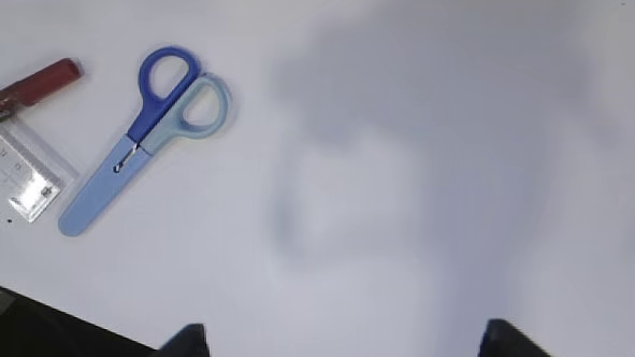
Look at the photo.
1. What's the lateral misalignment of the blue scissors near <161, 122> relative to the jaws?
The side-to-side move that centers the gripper on the blue scissors near <161, 122> is 3.7 in left.
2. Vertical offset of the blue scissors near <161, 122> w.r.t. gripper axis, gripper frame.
In the tool frame, the blue scissors near <161, 122>'s up/down displacement from the approach line is 0.2 in up.
